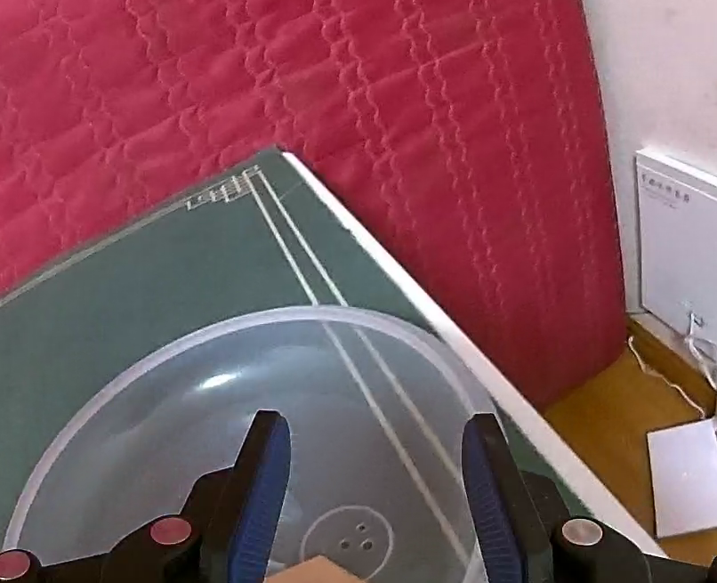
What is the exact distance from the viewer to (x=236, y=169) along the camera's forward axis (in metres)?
0.59

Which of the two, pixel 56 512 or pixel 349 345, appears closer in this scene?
pixel 56 512

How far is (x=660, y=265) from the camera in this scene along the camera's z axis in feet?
2.77

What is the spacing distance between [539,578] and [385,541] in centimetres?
13.4

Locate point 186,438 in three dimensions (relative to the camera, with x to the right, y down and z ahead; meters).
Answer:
(-0.089, 0.076, 0.267)

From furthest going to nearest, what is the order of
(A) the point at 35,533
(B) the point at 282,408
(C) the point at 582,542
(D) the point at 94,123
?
(D) the point at 94,123
(B) the point at 282,408
(A) the point at 35,533
(C) the point at 582,542

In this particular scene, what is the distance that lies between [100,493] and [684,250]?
2.784ft

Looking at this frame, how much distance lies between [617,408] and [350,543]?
0.96 metres

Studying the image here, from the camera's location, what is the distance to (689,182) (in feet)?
2.25

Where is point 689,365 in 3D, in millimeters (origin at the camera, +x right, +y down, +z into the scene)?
(608, 138, 872)

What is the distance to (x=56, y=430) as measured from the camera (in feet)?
1.03

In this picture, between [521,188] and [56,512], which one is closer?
[56,512]

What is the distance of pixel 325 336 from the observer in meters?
0.28

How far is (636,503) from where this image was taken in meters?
0.82

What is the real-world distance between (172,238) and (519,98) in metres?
0.51

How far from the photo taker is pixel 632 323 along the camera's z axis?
101.2 centimetres

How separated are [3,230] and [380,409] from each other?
1.845ft

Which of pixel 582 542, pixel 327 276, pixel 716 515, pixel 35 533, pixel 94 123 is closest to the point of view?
pixel 582 542

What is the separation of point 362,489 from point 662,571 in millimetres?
159

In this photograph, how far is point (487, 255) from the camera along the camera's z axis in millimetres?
814

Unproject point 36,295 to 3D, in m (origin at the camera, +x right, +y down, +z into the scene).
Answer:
(-0.339, 0.006, 0.508)

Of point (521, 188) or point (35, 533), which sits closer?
point (35, 533)

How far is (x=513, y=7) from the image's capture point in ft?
2.17
